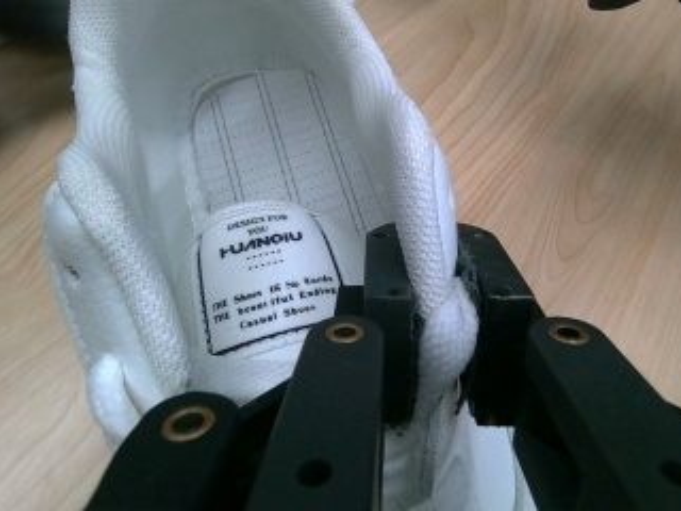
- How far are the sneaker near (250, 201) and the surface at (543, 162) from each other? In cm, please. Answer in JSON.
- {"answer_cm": 18.1}
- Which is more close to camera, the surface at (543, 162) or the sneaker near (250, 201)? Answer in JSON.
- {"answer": "sneaker near (250, 201)"}
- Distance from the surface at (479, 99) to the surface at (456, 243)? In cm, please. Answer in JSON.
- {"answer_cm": 20.6}
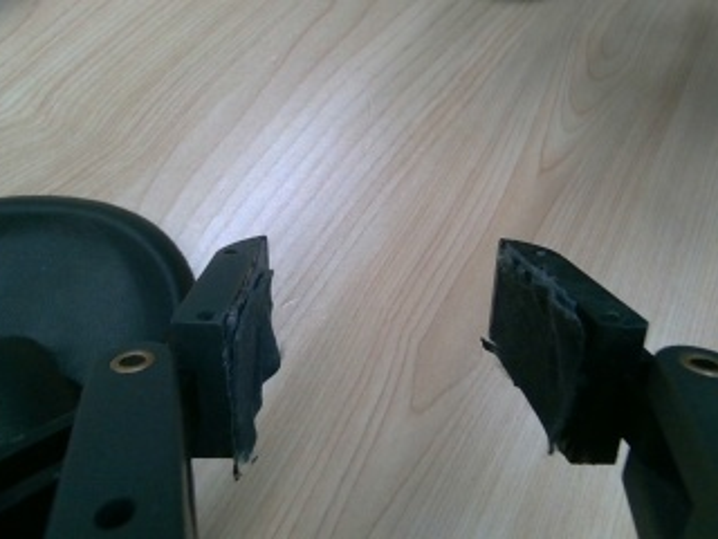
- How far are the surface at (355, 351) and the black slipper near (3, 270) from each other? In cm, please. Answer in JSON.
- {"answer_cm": 11.4}
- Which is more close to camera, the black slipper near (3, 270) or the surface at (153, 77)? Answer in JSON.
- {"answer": "black slipper near (3, 270)"}
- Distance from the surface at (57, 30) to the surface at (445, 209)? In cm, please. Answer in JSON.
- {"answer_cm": 17.6}
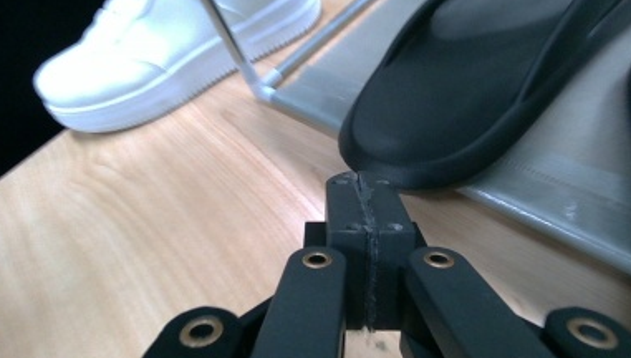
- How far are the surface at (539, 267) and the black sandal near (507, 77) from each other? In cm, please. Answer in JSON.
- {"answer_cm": 9.2}
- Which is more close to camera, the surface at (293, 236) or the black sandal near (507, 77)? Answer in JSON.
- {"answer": "black sandal near (507, 77)"}
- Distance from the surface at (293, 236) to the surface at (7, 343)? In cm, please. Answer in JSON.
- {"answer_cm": 19.7}
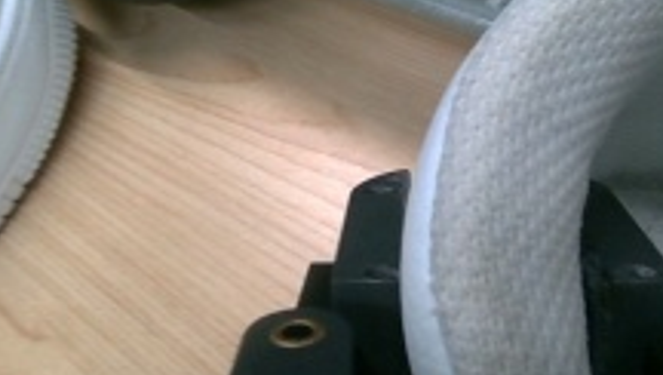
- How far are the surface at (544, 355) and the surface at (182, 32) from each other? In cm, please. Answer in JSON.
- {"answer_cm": 19.0}
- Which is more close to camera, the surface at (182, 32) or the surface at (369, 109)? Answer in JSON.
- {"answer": "surface at (369, 109)"}
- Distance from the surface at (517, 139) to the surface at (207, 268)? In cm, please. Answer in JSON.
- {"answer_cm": 13.1}
